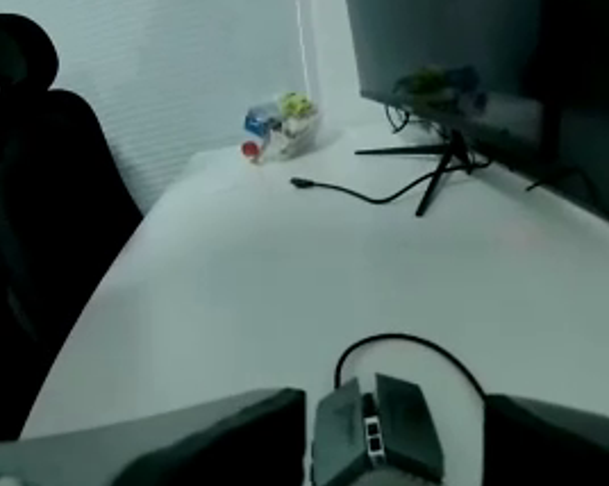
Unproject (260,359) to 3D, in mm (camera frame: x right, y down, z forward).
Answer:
(-36, 91, 268)

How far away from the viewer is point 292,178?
0.576 meters

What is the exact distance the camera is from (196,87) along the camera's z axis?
0.965 metres

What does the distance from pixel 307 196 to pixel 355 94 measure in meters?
0.592

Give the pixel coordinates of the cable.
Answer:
[414, 339]

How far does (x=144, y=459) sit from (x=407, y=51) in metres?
0.527

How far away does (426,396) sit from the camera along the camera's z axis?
0.669 feet

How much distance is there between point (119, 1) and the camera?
2.722 feet

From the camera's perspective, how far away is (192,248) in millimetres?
454

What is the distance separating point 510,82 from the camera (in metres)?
0.242

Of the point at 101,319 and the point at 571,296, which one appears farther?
the point at 101,319

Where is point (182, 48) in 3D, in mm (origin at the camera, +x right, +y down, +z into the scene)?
(-369, -542, 912)

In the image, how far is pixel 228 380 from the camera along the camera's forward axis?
0.255 meters

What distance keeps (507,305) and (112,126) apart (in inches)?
44.25

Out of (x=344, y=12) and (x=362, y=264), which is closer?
(x=362, y=264)

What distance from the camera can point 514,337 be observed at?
0.724 ft

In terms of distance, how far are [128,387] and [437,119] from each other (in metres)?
0.450

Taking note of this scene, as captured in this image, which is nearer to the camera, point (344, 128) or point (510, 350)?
point (510, 350)
